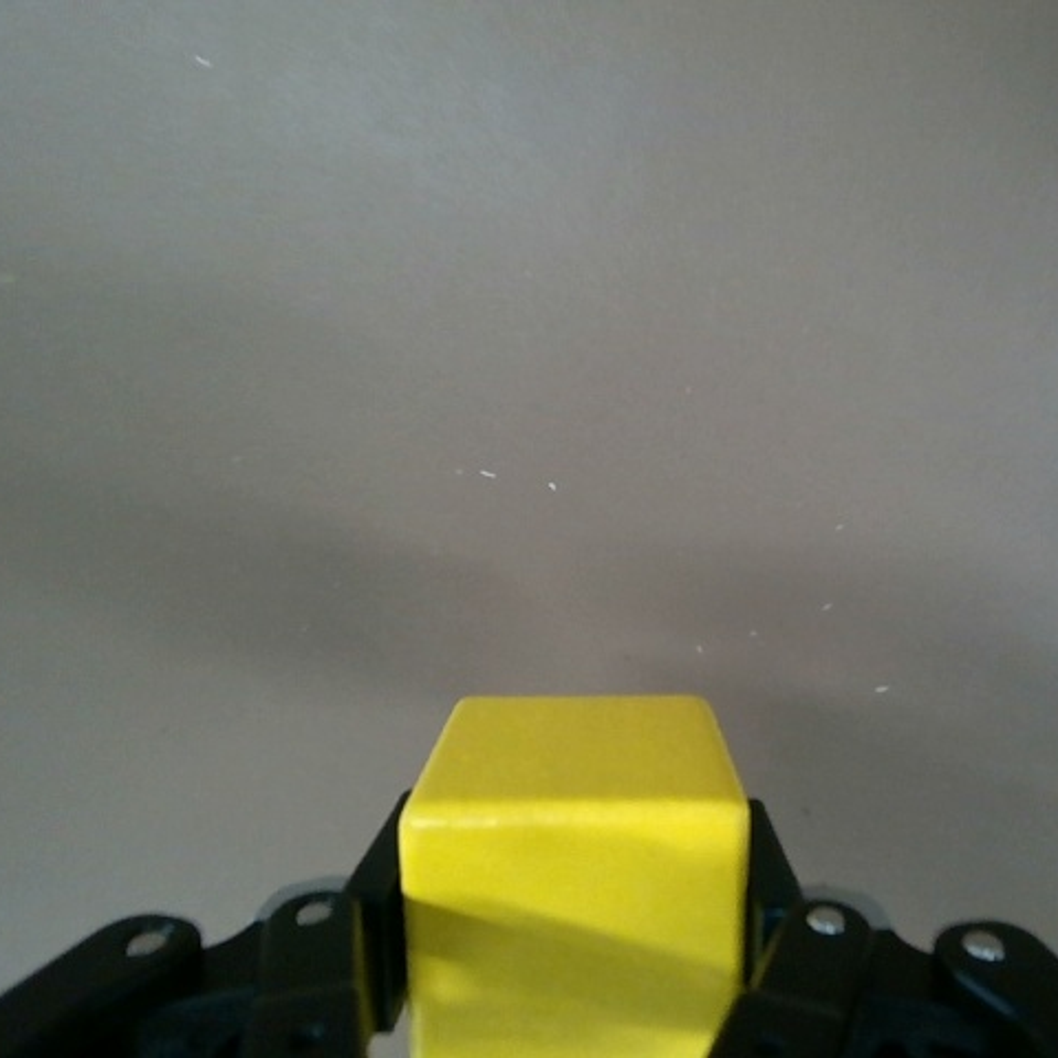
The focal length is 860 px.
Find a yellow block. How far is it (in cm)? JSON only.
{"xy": [576, 827], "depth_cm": 12.5}
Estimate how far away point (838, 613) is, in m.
0.284
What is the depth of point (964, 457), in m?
0.271
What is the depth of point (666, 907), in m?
0.127
